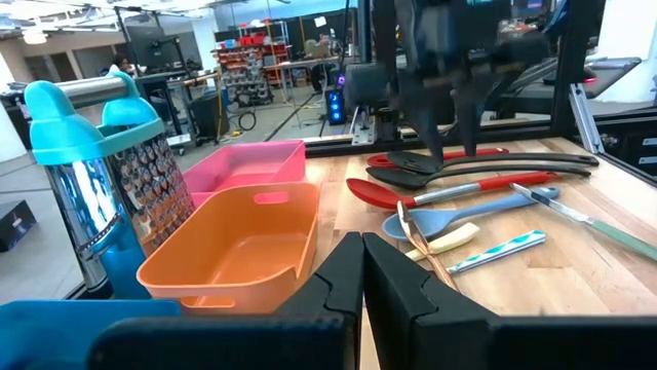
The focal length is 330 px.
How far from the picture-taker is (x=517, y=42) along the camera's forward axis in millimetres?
279

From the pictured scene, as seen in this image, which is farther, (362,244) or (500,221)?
(500,221)

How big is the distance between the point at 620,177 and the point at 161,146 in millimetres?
593

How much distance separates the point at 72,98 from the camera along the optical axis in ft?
1.004

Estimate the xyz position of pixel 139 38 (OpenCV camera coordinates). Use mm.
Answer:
(-2039, -1583, 3489)

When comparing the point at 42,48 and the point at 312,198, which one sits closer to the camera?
the point at 312,198

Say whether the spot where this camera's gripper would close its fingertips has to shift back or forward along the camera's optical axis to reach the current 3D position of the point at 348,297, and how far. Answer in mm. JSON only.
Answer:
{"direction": "back", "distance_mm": 45}

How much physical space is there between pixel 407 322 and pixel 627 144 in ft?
2.388

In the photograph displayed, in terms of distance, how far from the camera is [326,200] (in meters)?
0.532

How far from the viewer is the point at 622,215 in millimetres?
375

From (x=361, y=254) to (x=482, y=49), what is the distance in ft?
0.866

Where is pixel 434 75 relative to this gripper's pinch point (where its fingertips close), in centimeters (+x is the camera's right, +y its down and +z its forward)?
(8.2, -11.9, 18.6)

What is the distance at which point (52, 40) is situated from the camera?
3.749 m

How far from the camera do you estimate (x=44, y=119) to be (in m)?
0.287

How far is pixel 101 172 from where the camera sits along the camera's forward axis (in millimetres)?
311

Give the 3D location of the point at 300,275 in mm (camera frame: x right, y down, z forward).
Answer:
(-30, 84, 318)

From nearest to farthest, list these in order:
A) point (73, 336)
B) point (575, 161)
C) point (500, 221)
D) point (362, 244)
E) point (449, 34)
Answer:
point (362, 244) < point (449, 34) < point (73, 336) < point (500, 221) < point (575, 161)

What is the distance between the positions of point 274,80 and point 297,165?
4.055m

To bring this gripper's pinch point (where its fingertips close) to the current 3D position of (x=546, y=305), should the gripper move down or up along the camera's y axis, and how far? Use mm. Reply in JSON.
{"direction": "down", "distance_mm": 84}

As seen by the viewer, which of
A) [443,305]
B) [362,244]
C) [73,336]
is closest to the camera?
[443,305]

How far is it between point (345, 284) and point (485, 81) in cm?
28.2

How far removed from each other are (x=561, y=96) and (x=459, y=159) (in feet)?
0.796

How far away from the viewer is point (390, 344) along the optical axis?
7.3 centimetres

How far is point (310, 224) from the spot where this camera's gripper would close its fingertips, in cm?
35.3

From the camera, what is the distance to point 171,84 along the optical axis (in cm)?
349.5

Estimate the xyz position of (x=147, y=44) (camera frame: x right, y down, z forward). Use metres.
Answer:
(-1.987, -1.544, 3.553)

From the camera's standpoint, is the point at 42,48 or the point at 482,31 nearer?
the point at 482,31
